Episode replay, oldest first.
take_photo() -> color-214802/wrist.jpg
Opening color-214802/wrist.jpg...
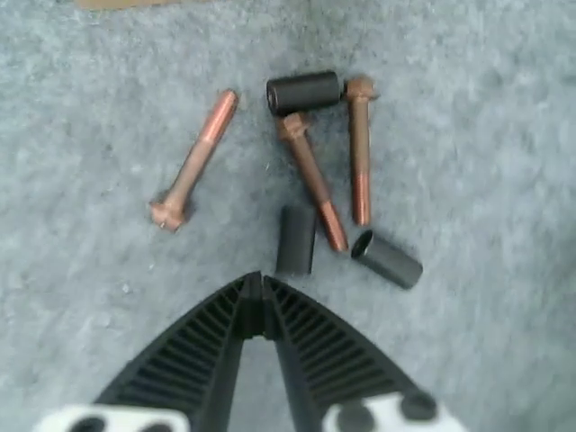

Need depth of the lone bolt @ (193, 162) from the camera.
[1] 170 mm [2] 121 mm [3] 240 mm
1
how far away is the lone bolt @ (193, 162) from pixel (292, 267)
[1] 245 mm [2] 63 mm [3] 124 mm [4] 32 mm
2
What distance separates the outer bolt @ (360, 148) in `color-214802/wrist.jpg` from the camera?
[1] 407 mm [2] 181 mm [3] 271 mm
2
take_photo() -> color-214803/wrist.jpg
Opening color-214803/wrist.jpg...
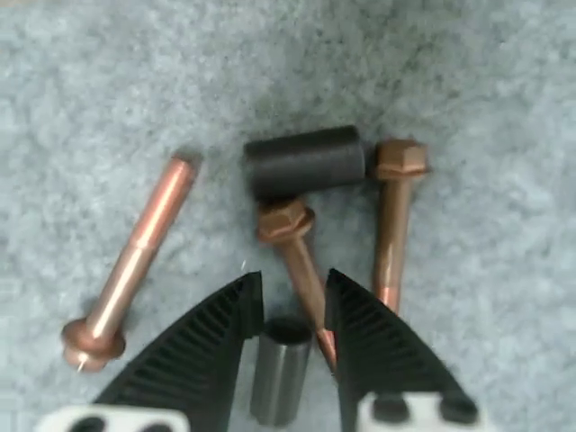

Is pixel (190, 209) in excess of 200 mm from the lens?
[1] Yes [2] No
2
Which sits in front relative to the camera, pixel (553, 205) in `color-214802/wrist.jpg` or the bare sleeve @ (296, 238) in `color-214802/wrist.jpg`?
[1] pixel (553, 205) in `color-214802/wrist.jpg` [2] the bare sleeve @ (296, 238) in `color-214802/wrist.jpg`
2
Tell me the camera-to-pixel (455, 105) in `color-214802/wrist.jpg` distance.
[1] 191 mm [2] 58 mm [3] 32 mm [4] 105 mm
1
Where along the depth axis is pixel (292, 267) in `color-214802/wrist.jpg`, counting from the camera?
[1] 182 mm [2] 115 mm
1
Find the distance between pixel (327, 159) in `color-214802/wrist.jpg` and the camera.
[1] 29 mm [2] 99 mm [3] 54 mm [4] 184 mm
4
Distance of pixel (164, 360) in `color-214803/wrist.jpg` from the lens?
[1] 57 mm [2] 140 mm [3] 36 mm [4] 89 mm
4
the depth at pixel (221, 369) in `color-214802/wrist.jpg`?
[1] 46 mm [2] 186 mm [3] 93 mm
3
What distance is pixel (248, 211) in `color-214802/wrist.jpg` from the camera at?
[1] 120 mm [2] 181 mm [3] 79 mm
2
